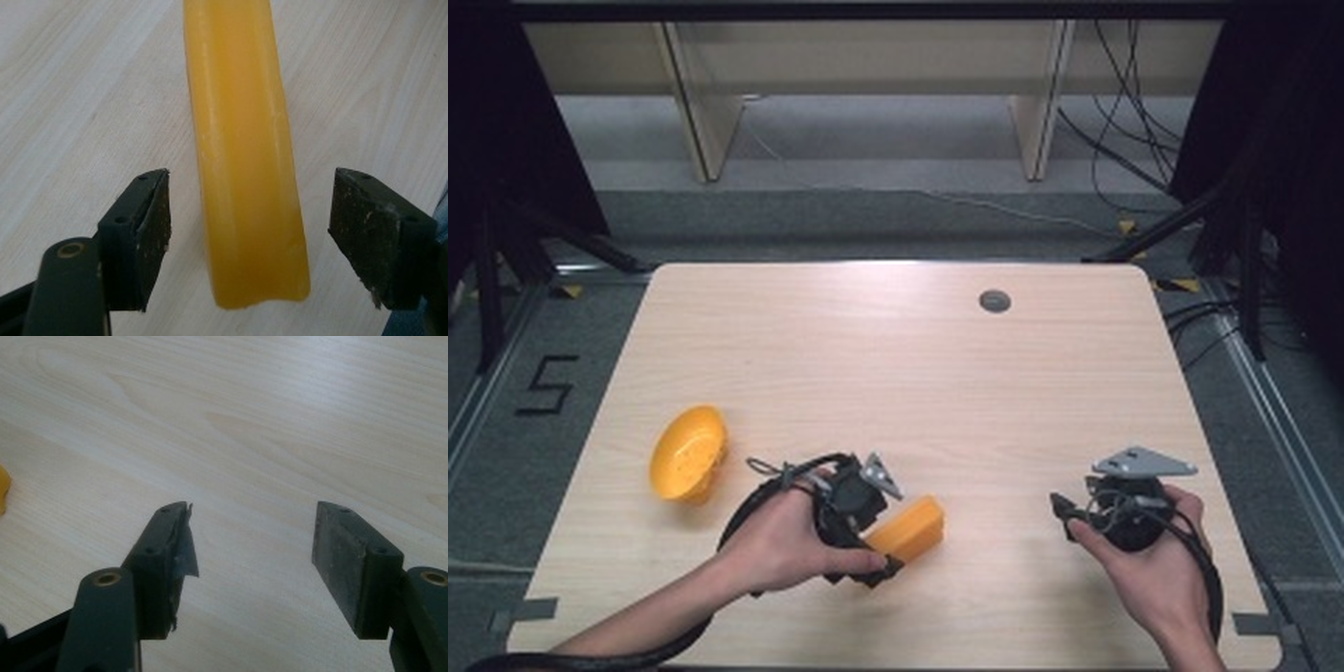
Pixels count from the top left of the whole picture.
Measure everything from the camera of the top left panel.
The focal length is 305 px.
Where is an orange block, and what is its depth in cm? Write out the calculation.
Position in the image: (247, 153)
Edges: (198, 156), (291, 144)
Size in the image = √((291 - 198)² + (156 - 144)²) = 94 px
True size ≈ 3.2 cm
Depth = focal length × true size / size in the image = 305 × 3.2 / 94 = 10.4 cm
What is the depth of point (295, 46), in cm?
18.2
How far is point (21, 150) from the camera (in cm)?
15.4
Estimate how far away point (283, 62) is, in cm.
17.9
